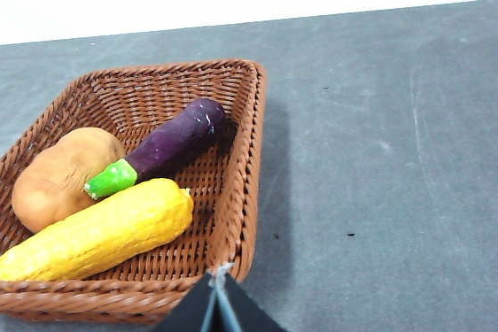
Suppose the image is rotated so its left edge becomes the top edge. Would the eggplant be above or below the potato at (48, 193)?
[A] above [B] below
[B]
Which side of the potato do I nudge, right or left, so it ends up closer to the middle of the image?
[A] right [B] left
[B]
